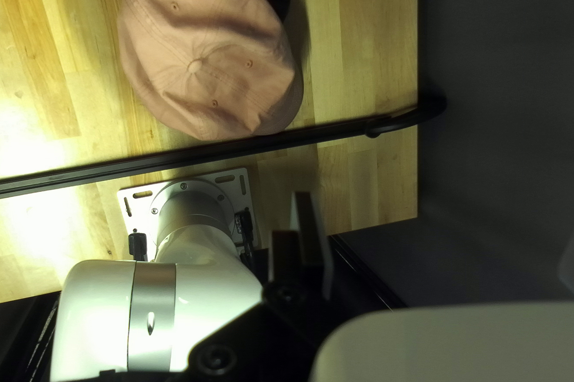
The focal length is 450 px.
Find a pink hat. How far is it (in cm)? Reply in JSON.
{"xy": [205, 53], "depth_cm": 44.3}
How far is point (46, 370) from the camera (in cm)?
115.6
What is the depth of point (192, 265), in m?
0.39
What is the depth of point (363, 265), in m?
1.06
